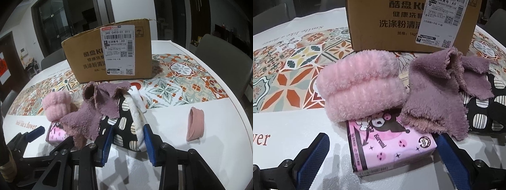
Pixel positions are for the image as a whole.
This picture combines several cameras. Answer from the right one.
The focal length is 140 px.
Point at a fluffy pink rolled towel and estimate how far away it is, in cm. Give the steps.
Pixel: (362, 88)
Endpoints: (350, 55), (371, 114)
Size in pixels = sqrt((371 - 350)**2 + (114 - 55)**2) = 63 px
Physical size ~ 5.2 cm
Depth = focal length * physical size / size in pixels = 140 * 5.2 / 63 = 11.6 cm
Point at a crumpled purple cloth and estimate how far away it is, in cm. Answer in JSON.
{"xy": [434, 95], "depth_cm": 13.2}
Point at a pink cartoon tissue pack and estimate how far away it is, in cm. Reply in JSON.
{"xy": [391, 145], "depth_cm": 10.5}
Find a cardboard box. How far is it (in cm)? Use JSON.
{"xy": [403, 11], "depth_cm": 18.8}
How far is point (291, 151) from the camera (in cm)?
12.3
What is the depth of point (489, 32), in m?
0.43
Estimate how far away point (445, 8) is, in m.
0.18
